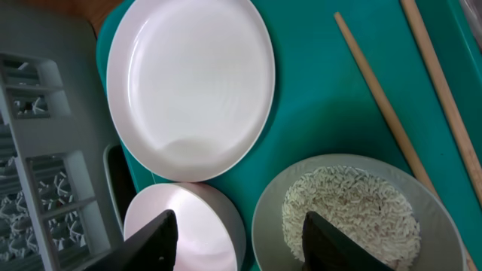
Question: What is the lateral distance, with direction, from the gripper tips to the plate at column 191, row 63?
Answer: left by 1.8 inches

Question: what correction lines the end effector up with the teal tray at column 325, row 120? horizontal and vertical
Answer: right by 2.7 inches, up by 0.0 inches

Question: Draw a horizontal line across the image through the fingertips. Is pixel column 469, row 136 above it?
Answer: yes

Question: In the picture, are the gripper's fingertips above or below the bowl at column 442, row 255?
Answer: above

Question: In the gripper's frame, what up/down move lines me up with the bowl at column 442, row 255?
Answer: down by 2.4 inches

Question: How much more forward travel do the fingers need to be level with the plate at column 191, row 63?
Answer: 6.8 inches

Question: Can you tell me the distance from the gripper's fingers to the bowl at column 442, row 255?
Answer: 5.7 inches

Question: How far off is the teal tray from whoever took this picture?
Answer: 7.6 inches

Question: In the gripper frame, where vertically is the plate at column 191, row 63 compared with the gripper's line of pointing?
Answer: up by 1.4 inches

